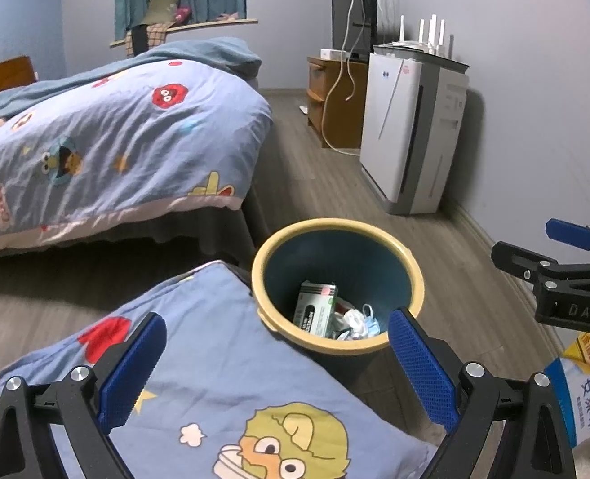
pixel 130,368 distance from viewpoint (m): 0.07
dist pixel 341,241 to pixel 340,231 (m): 0.02
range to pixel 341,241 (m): 0.51
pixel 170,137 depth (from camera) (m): 0.44
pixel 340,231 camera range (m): 0.50
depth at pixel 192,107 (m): 0.44
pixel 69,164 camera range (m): 0.47
